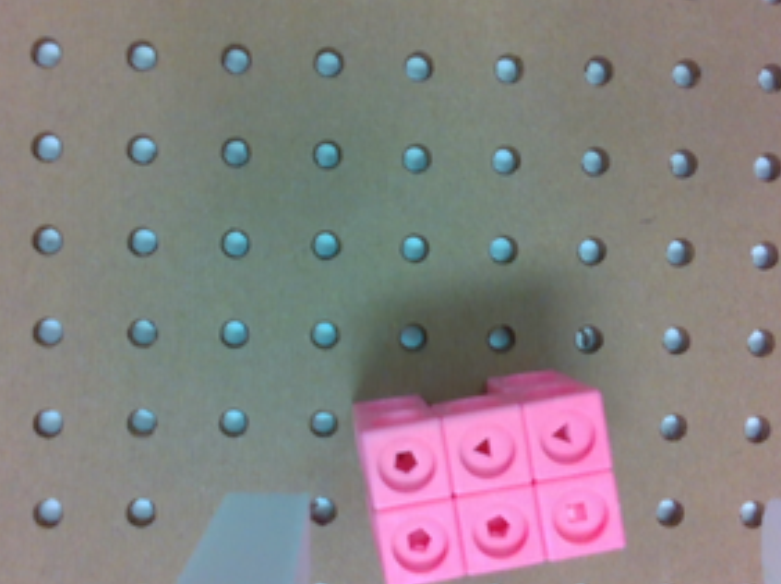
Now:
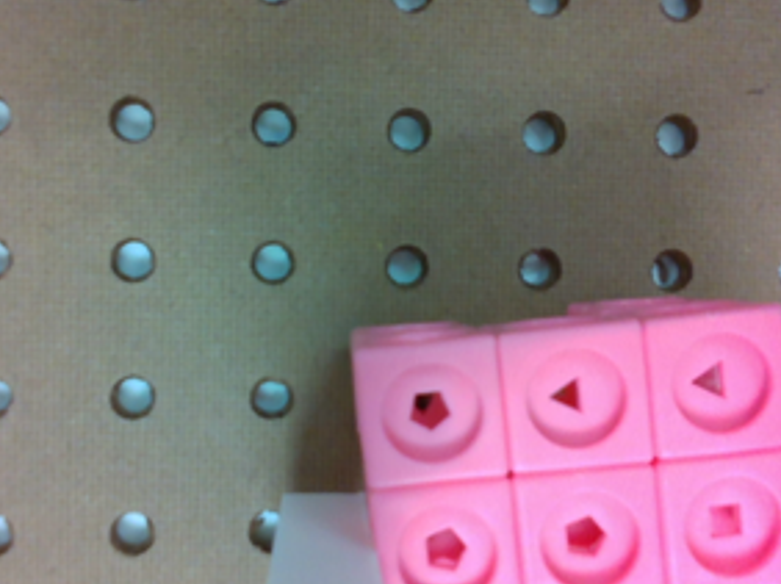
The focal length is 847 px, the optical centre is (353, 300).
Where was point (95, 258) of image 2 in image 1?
[210, 333]
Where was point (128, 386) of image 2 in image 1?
[230, 414]
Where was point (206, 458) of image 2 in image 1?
[280, 462]
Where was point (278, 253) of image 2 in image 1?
[328, 328]
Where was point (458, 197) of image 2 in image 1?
[447, 292]
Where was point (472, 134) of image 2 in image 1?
[456, 250]
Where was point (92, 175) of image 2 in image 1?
[209, 279]
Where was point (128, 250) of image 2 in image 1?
[231, 326]
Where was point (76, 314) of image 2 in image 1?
[197, 369]
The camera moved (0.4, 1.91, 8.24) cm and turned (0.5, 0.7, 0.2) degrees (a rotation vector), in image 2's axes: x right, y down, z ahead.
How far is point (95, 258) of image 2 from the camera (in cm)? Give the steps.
Same point in image 1: (210, 333)
Lens distortion: small
Without the rotation = (210, 333) rotated by (-0.5, -0.7, -0.2) degrees = (199, 341)
Shift in x = 199 − 95 = 104 px
Pixels from centre = 199 − 353 = -154 px
Depth = (focal length × move right − pixels from centre × move ahead) ÷ shift = (847 × 0.4 − (-154) × 8.24) ÷ 104 = (338.8 − (-1268.96)) ÷ 104 = 1607.76 ÷ 104 = 15.5 cm
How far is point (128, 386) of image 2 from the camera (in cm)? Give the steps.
Same point in image 1: (230, 414)
Lens distortion: small
Without the rotation = (230, 414) rotated by (-0.5, -0.7, -0.2) degrees = (220, 422)
Shift in x = 220 − 128 = 92 px
Pixels from centre = 220 − 353 = -133 px
Depth = (focal length × move right − pixels from centre × move ahead) ÷ shift = (847 × 0.4 − (-133) × 8.24) ÷ 92 = (338.8 − (-1095.92)) ÷ 92 = 1434.72 ÷ 92 = 15.6 cm
